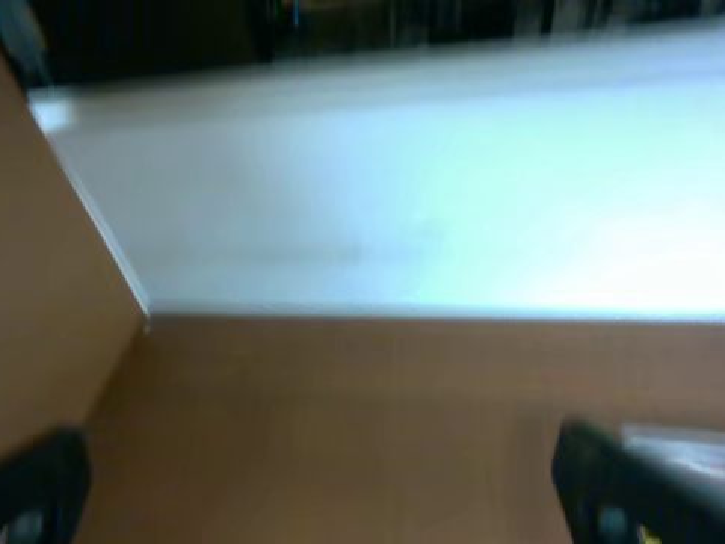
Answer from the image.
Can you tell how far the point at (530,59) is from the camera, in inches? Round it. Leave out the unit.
21
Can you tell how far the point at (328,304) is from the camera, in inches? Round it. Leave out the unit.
32
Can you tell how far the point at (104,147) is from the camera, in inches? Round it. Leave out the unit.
26
